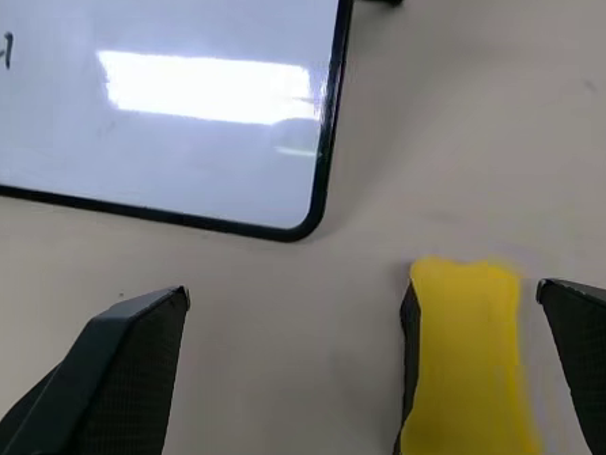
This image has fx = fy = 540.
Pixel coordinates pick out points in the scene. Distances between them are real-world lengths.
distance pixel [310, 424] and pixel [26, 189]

It's about 13.4 cm.

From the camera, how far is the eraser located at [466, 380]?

Looks like 14.5 cm.

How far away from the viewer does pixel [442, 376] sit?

Depth: 14.5 cm.

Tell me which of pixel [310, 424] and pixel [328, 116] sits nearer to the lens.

Pixel [310, 424].

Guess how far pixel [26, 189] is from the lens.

Estimated at 19.8 cm.

